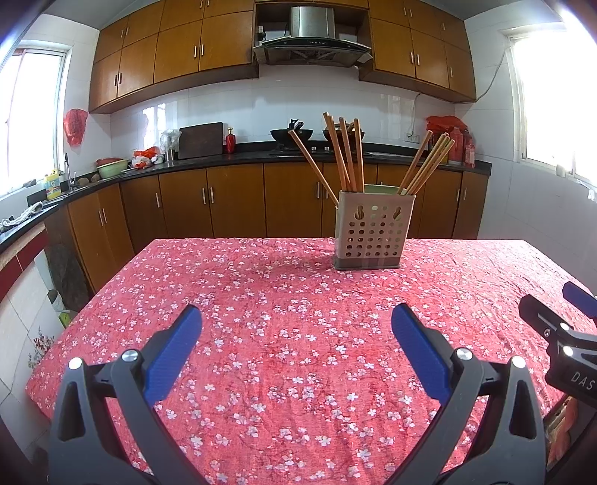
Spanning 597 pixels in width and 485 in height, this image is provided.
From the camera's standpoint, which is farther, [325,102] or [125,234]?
[325,102]

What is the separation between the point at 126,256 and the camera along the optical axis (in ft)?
4.665

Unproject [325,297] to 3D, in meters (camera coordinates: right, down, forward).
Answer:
(0.042, 0.080, 0.333)

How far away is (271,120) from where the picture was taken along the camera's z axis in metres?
1.733

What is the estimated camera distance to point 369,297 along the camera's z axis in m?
0.327

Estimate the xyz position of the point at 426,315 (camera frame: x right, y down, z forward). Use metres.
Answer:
(0.185, 0.103, 0.281)

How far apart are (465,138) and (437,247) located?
1.775 meters

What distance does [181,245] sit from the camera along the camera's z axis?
49.2cm

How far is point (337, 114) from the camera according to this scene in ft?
5.715

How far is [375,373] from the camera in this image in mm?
207

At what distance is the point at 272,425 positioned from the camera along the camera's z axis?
156 mm

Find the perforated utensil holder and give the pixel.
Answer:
(373, 231)

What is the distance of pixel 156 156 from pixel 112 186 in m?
0.586

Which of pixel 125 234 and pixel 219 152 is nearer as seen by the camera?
pixel 125 234

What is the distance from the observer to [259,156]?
1.392m

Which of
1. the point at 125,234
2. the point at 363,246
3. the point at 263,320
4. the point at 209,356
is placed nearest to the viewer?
the point at 209,356

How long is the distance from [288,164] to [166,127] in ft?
4.322

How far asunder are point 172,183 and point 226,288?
4.369 ft
